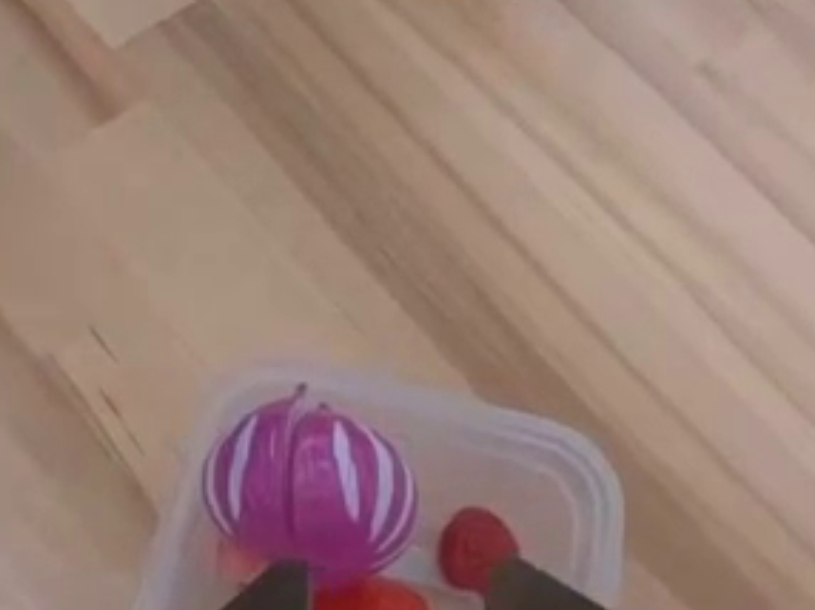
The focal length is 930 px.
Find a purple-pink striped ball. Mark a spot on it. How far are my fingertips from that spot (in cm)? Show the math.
Where the fingertips would meet: at (414, 590), depth ~ 10.9 cm
Purple-pink striped ball: at (309, 491), depth ~ 22.5 cm
Ahead = object depth - fingertip depth = 22.5 - 10.9 = 11.6 cm
Right of the fingertips ~ -1.4 cm
Down from the fingertips ~ -0.4 cm
Straight-line distance = sqrt(ahead**2 + right**2 + down**2) = sqrt(11.6**2 + (-1.4)**2 + (-0.4)**2) = 11.7 cm
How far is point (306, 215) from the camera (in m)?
0.341
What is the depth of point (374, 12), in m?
0.373
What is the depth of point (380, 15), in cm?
37.2
